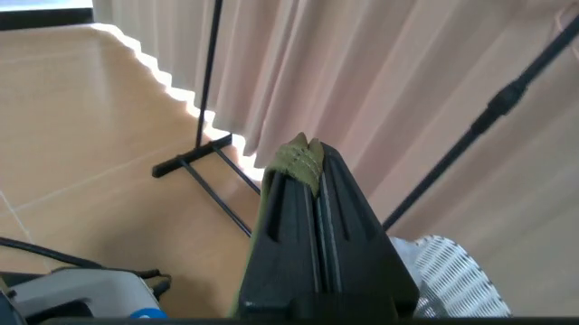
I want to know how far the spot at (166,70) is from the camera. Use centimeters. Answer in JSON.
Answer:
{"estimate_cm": 138.7}
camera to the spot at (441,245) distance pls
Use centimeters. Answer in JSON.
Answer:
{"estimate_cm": 72.7}
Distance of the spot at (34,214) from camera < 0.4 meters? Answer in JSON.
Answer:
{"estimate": false}
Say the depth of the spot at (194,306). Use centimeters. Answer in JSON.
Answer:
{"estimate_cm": 81.8}
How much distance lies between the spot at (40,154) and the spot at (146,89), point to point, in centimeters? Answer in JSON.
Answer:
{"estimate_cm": 50.2}
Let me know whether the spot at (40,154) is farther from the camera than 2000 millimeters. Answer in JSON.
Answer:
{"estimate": false}
